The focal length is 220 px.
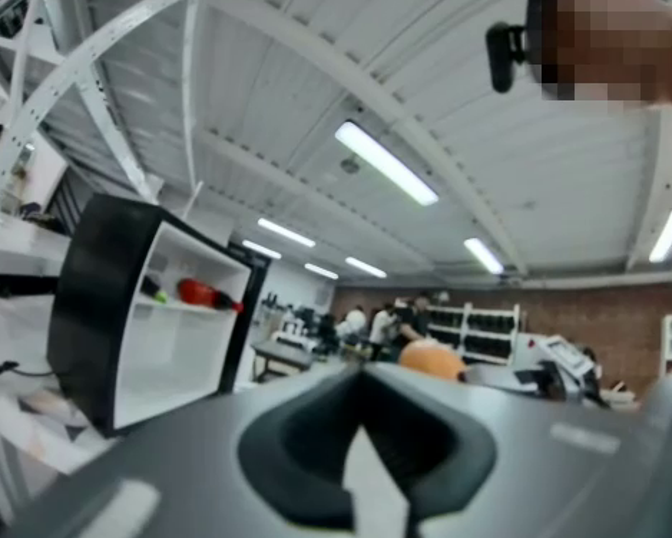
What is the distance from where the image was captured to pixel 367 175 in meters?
2.564

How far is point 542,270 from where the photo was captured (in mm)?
3157

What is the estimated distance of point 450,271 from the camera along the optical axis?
4412 mm

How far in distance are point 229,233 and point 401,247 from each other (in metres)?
4.253

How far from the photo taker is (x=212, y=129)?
2.366 m

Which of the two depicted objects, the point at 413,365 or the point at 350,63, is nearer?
the point at 413,365

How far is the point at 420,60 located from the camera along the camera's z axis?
41.69 inches

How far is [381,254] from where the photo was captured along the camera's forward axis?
195.03 inches

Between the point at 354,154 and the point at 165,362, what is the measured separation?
7.386 feet

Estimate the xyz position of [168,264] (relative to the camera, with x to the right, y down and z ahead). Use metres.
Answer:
(-0.516, -0.009, 0.585)

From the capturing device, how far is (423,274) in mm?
5290

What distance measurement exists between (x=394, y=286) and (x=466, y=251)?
2232 millimetres

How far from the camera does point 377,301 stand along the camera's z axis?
5580mm

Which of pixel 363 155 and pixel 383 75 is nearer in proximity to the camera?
pixel 383 75

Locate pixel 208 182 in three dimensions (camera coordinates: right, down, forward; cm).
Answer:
(-258.6, -168.9, 387.0)

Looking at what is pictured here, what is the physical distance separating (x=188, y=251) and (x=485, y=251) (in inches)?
129.69

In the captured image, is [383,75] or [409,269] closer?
[383,75]

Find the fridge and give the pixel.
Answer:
(149, 309)
